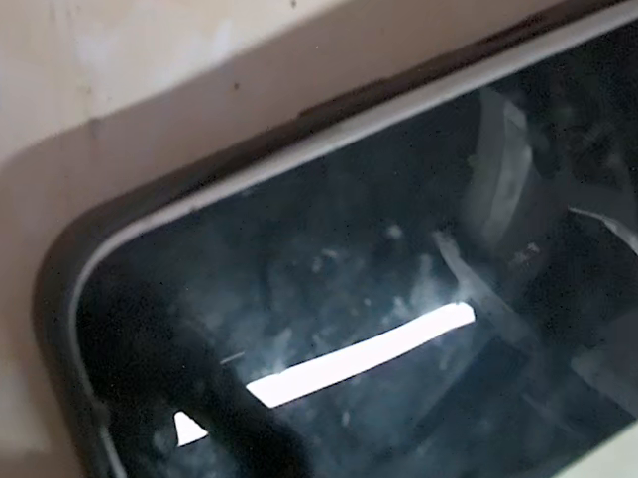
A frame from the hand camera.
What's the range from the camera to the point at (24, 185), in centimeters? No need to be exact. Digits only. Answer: 9
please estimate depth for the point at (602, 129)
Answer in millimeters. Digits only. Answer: 126
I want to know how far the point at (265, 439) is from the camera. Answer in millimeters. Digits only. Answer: 100
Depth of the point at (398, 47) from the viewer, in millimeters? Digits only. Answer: 121
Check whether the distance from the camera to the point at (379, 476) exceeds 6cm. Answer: yes
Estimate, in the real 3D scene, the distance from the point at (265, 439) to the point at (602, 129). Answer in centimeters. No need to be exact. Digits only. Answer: 8
